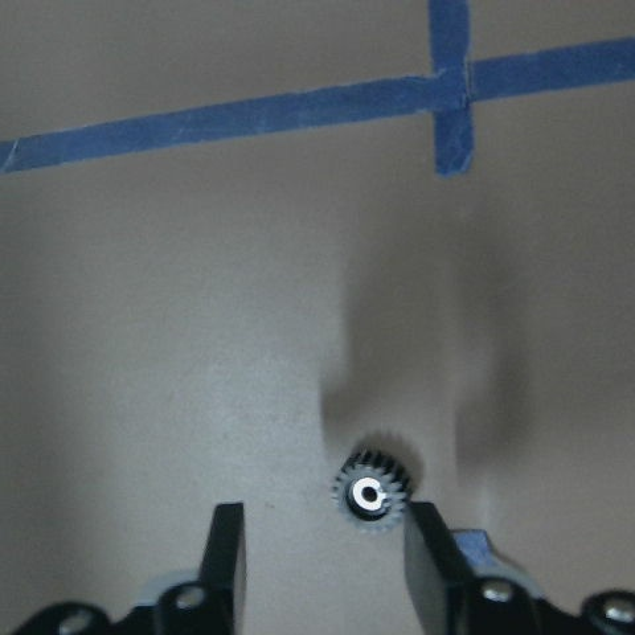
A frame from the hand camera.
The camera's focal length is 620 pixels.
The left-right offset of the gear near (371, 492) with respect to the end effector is 16 mm to the right.
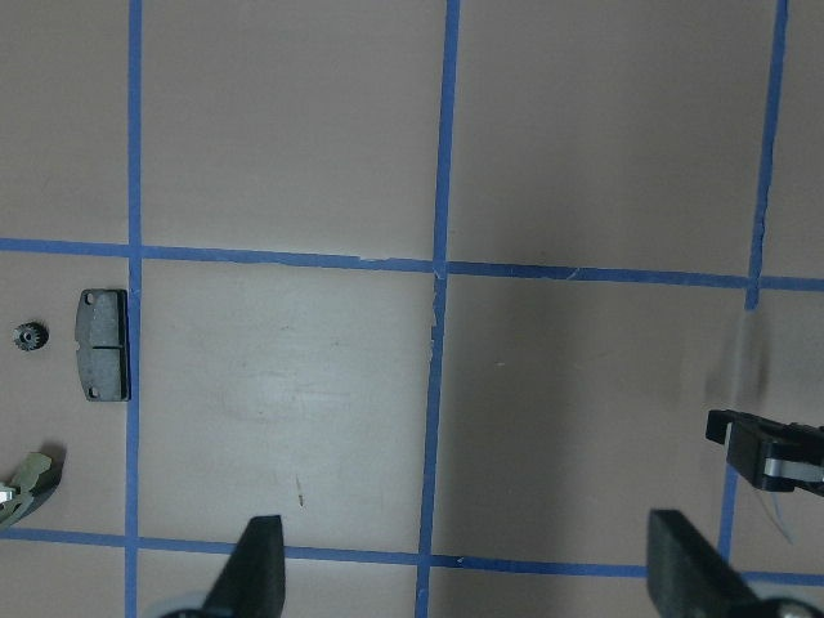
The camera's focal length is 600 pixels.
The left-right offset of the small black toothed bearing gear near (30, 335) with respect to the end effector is 318 mm to the left.
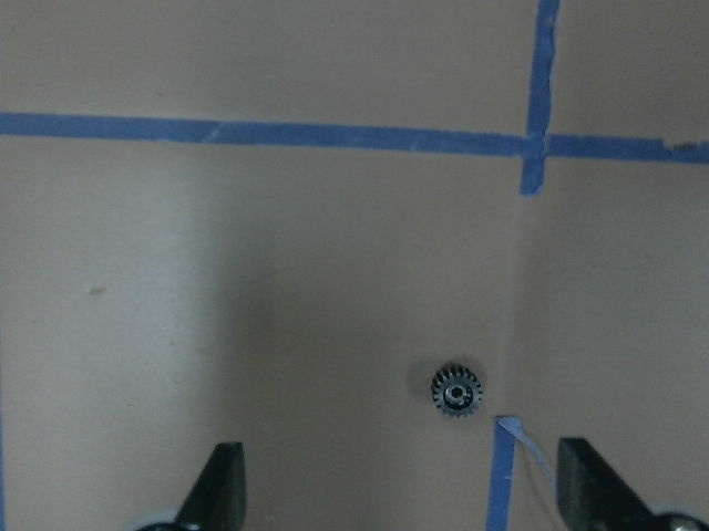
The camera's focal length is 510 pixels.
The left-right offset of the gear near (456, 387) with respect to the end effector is 32 mm to the right.
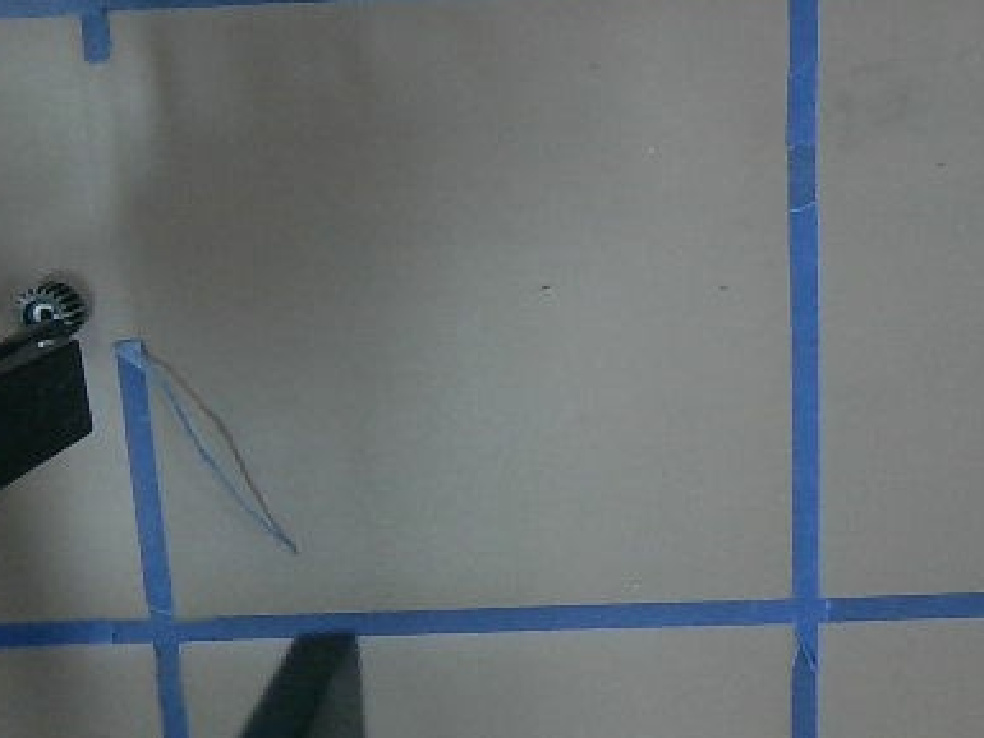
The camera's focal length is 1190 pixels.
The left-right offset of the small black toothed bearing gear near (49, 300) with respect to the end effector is 220 mm to the left.
